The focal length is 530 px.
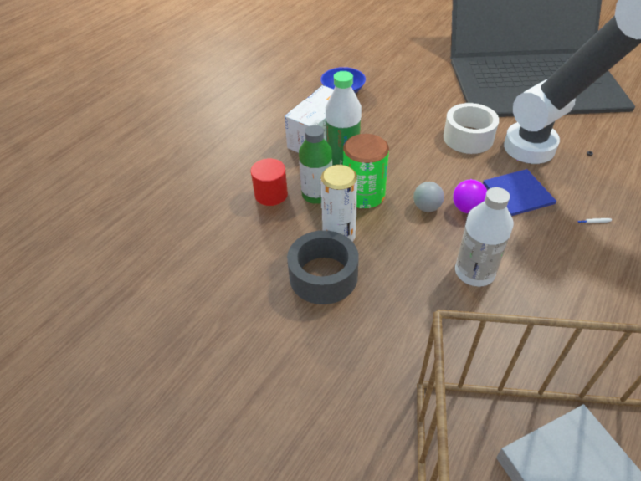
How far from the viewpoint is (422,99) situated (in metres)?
1.141

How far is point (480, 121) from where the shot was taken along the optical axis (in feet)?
3.442

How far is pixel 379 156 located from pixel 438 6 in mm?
809

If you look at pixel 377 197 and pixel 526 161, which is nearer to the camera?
pixel 377 197

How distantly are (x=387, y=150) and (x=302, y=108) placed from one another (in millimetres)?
226

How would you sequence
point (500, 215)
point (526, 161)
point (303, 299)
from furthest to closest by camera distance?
point (526, 161) > point (303, 299) > point (500, 215)

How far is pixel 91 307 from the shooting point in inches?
31.27

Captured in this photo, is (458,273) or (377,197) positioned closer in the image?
(458,273)

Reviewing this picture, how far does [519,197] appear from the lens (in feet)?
3.010

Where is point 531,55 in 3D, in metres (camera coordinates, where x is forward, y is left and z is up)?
(1.228, -0.489, 0.428)

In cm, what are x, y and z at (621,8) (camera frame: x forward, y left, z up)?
(72.6, -41.2, 31.8)

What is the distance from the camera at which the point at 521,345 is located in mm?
593

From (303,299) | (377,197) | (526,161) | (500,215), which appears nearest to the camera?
(500,215)

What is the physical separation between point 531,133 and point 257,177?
50.2 cm

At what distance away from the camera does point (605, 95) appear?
3.645ft

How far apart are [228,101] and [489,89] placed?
1.848ft

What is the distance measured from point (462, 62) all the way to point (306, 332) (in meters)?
0.788

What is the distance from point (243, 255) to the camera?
2.806 ft

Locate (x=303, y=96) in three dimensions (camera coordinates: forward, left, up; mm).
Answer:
(1159, 37, 313)

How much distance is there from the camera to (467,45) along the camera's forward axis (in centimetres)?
122.2

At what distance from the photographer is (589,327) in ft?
1.811

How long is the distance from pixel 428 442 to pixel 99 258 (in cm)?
58.3

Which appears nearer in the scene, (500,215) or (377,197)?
(500,215)
